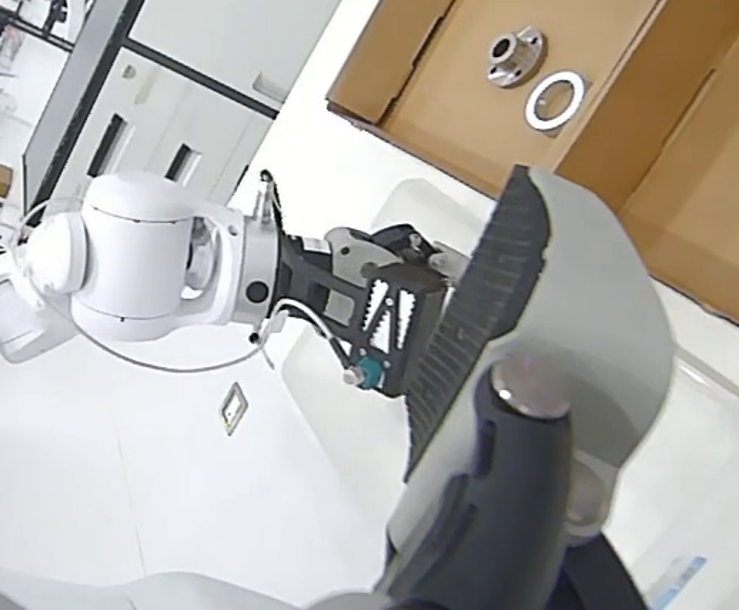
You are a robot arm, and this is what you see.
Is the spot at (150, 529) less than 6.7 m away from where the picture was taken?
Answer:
Yes
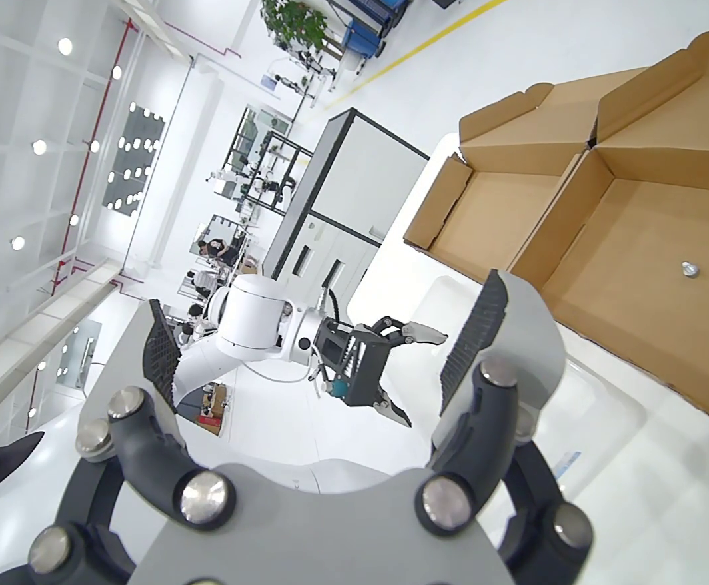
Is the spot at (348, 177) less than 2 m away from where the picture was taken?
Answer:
Yes
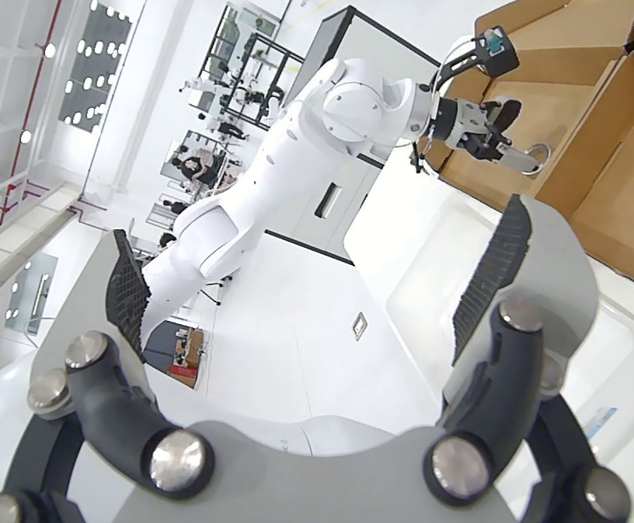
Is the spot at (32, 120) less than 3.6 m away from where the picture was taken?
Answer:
No
